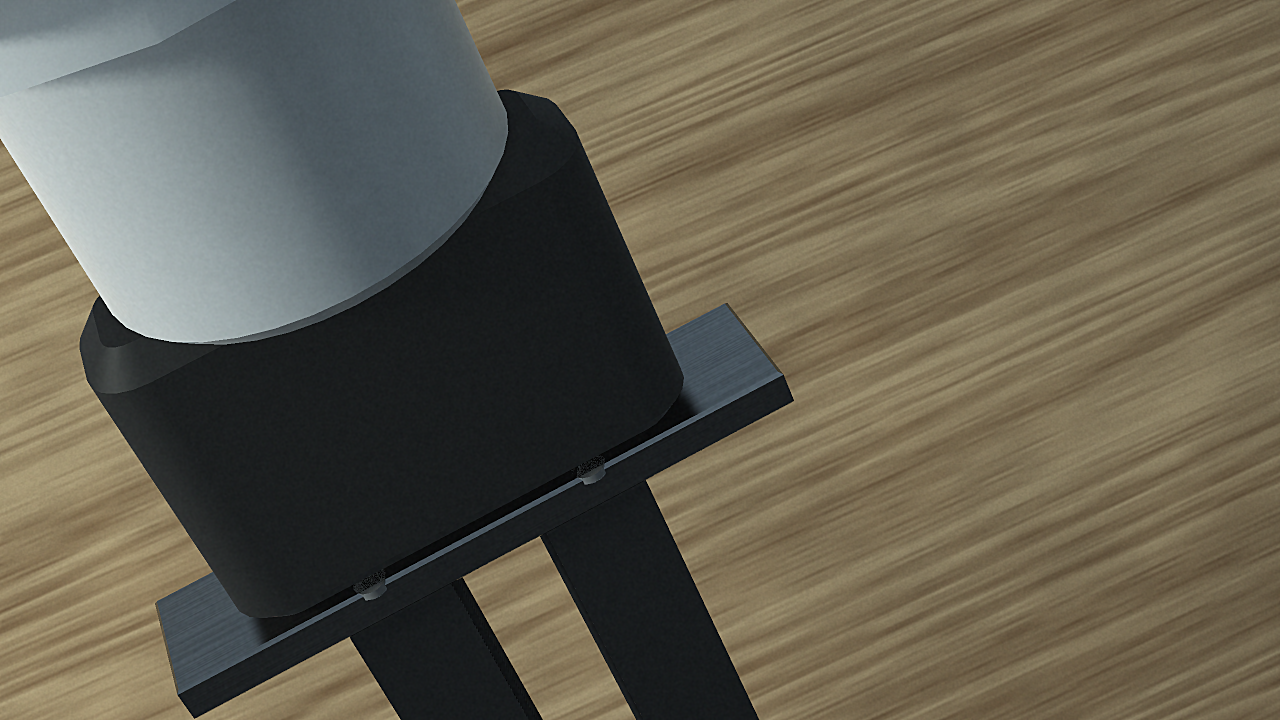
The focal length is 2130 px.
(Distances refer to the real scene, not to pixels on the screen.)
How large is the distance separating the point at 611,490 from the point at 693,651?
35mm

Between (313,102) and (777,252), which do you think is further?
(777,252)

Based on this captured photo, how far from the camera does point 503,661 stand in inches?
12.19

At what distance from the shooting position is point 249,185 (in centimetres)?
23.7

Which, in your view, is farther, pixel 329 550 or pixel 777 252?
pixel 777 252

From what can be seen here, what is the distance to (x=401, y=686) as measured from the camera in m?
0.303

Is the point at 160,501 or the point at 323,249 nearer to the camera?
the point at 323,249

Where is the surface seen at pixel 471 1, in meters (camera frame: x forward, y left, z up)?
(0.700, 0.055, 0.118)

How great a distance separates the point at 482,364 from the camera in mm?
278

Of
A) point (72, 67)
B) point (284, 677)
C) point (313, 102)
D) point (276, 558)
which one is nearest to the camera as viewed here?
point (72, 67)

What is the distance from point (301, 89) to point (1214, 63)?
517mm

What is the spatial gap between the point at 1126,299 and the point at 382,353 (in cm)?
44.2

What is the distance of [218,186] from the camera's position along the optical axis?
23.7 cm

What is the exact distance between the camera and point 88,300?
67.0 centimetres

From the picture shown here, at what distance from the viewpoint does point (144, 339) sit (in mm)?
264

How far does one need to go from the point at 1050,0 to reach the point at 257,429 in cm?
48.4

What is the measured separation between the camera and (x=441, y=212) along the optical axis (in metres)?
0.251

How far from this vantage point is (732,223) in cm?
67.8

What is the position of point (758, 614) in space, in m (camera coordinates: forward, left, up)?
(0.643, -0.036, -0.077)

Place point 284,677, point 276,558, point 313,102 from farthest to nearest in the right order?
1. point 284,677
2. point 276,558
3. point 313,102

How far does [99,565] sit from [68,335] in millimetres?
75

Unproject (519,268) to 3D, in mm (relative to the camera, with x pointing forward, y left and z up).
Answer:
(273, 15, 12)

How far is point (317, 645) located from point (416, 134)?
0.083 meters
